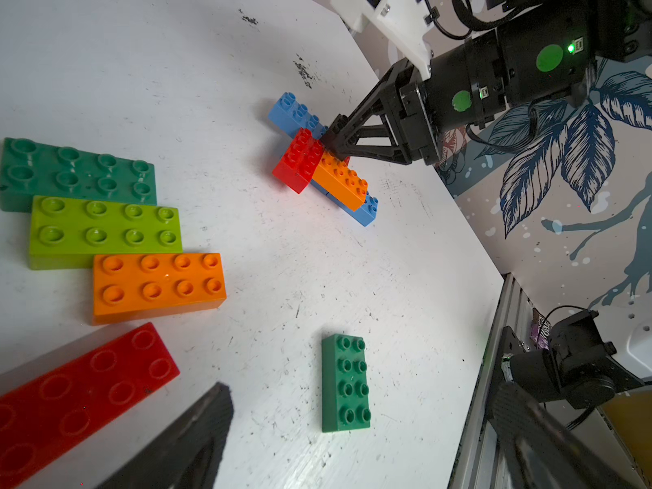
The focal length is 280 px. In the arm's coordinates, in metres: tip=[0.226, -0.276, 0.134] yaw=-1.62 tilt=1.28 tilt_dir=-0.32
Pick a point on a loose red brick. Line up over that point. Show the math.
Loose red brick: at (71, 398)
Going straight down, the gripper lands at: (230, 434)
Gap right in the image ~ -0.078 m
Gap up in the image ~ 0.004 m
Image right, in the arm's axes = (cos(yaw), sin(yaw)) = (cos(-1.62), sin(-1.62)) = (-0.049, -0.999)
Image up, in the arm's axes = (-sin(yaw), cos(yaw)) = (0.999, -0.049)
Move = gap right * image right + gap up * image up = -0.078 * (-0.049, -0.999) + 0.004 * (0.999, -0.049) = (0.008, 0.078) m
New position = tip + move = (0.226, -0.276) + (0.008, 0.078) = (0.234, -0.198) m
Distance to move = sqrt(0.008**2 + 0.078**2) = 0.078 m
Lined up already (within 0.02 m)? 0.078 >= 0.02, so no
